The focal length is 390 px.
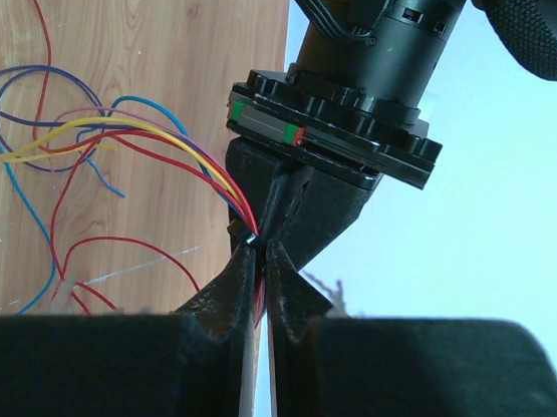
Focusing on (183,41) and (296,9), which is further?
(296,9)

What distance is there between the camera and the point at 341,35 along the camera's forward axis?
0.139 metres

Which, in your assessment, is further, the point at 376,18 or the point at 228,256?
the point at 228,256

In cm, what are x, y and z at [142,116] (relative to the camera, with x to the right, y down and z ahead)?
(-12.2, -8.2, 34.2)

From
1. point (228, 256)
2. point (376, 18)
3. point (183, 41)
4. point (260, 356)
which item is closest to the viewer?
point (376, 18)

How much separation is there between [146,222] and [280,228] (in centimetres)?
23.7

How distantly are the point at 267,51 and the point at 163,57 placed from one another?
0.234 m

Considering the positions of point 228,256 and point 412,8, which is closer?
point 412,8

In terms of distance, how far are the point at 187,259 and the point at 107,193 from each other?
0.438ft

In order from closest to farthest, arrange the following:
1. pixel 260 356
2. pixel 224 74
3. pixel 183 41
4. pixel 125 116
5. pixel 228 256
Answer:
pixel 125 116, pixel 183 41, pixel 224 74, pixel 228 256, pixel 260 356

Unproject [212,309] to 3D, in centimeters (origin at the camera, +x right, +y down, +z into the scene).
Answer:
(-1.4, 2.1, 8.1)

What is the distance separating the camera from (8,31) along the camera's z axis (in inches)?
9.05

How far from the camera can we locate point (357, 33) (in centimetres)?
14.2

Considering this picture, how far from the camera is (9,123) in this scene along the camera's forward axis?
0.236 m

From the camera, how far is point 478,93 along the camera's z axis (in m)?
0.532

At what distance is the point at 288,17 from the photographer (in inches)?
25.07

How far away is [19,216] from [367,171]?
0.748ft

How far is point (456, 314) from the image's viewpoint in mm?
530

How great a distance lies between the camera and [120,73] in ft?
1.031

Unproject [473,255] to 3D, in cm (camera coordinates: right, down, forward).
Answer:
(25.7, 6.1, 52.4)

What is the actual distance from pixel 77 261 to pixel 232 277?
237 mm

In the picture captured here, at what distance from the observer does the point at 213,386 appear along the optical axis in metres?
0.038

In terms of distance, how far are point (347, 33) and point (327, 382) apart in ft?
0.420
